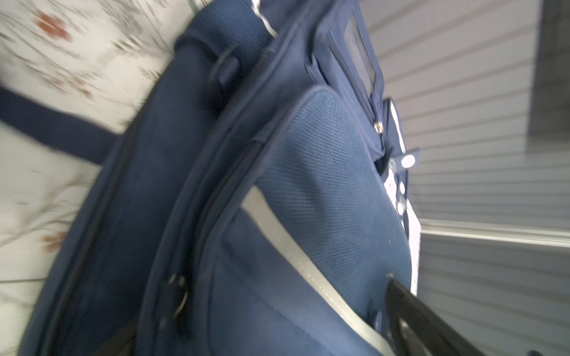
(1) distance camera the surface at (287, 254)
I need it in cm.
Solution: About 10.2 cm from the camera.
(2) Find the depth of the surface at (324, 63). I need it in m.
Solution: The surface at (324, 63) sits about 0.159 m away.
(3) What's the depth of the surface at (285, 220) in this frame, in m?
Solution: Roughly 0.104 m from the viewpoint.
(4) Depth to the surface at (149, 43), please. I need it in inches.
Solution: It's 6.6 in away.
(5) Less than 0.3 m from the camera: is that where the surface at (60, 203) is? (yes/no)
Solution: yes
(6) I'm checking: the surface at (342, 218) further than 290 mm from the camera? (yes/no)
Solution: no
